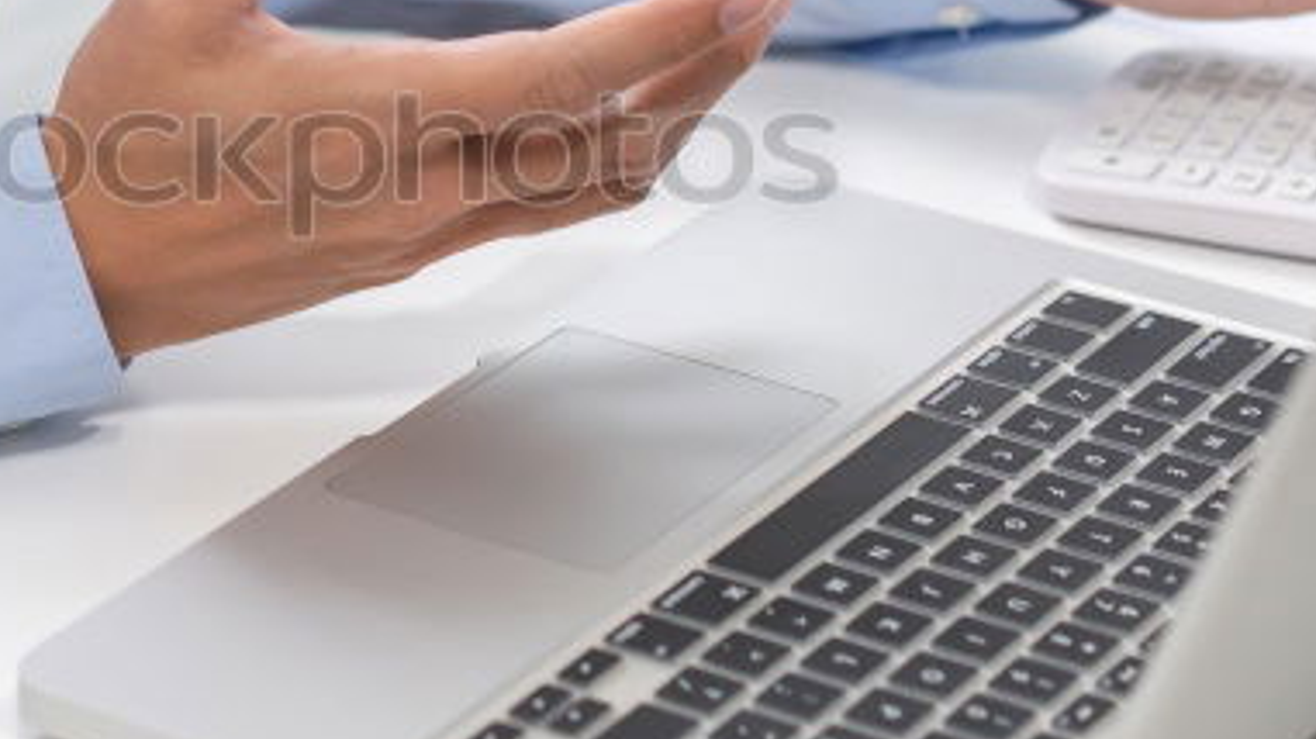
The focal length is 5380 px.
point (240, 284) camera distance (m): 1.361
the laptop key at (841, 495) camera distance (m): 1.293
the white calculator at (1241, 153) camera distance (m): 1.475
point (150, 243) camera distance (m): 1.358
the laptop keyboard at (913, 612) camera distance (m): 1.240
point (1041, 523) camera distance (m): 1.278
